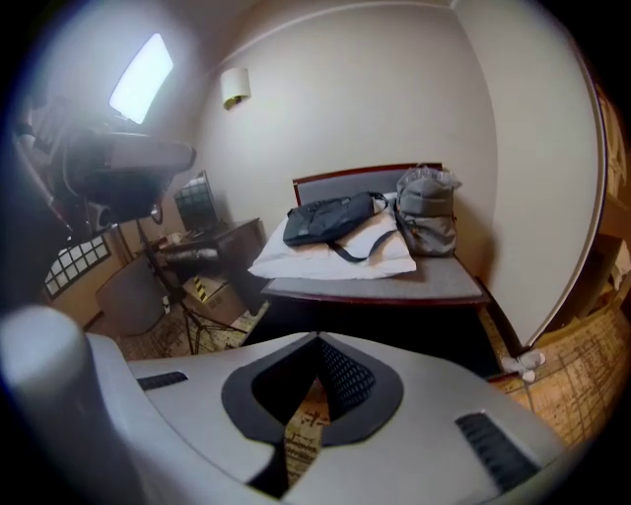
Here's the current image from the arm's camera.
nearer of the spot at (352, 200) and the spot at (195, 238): the spot at (352, 200)
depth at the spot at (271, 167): 93.4 cm
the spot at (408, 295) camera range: 45.3 cm
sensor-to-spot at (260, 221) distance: 118.8 cm
